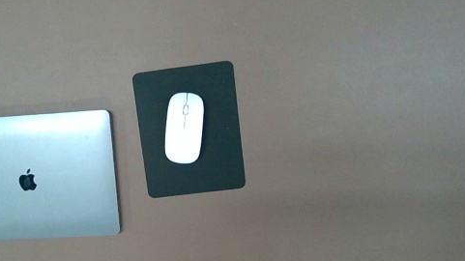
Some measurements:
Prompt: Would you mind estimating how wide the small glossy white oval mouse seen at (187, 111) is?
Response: 5.8 centimetres

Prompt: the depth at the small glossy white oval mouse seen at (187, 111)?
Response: 60.1 centimetres

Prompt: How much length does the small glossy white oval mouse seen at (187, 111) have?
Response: 11.4 centimetres

